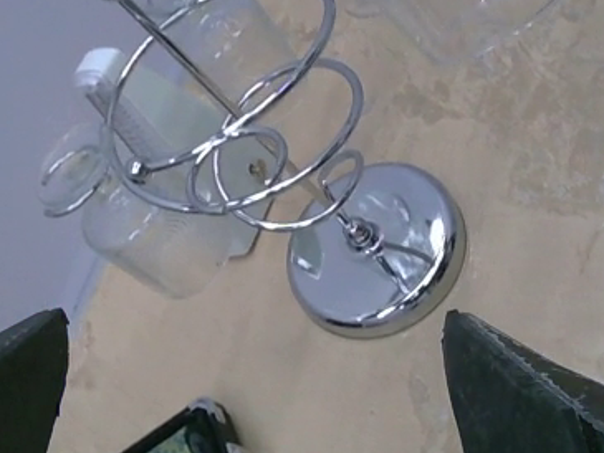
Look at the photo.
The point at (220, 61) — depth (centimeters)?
Estimated at 41.8 cm.
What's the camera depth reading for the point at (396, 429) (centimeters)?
The point at (396, 429) sits about 44.3 cm away.
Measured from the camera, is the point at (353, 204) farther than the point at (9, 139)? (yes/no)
No
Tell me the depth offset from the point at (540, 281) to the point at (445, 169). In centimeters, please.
8.2 cm more distance.
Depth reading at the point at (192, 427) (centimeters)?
47.9 cm, roughly.
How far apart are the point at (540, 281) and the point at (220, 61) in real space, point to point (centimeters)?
Best guess: 26.1 cm.
